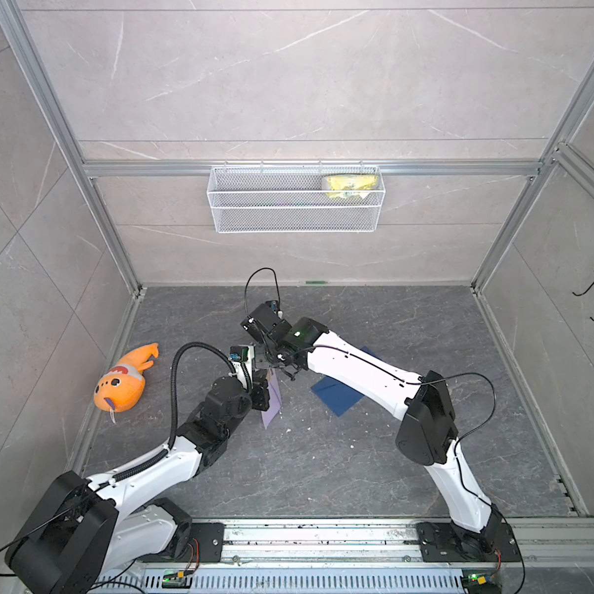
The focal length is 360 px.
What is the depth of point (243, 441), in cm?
89.3
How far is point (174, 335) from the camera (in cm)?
110.6
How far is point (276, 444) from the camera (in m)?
0.888
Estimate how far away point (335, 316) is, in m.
1.151
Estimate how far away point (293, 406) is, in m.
0.951
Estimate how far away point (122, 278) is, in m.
1.209
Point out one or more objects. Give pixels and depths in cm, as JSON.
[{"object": "orange fish plush toy", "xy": [119, 389], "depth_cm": 88.3}]
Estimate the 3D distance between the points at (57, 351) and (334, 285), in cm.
82.5
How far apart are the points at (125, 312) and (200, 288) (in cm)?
26.8
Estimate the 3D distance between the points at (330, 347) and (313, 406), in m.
0.404
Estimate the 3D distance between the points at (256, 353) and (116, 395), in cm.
38.3
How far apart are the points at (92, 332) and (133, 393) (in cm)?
25.4
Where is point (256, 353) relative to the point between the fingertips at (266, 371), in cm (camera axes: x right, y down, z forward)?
-1.7, -4.9, -7.4
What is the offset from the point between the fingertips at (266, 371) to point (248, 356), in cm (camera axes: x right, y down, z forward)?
-2.9, -4.6, -10.8
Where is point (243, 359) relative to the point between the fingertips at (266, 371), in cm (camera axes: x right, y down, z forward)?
-3.7, -4.3, -12.2
